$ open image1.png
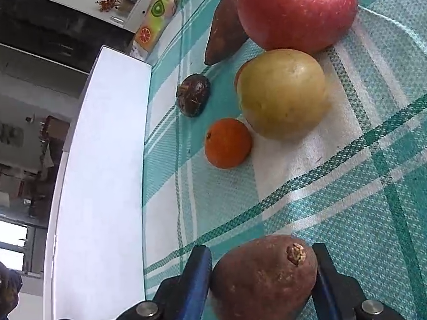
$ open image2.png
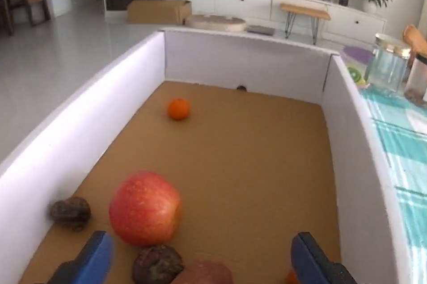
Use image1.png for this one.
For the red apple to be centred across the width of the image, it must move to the left.
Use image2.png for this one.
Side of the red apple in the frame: left.
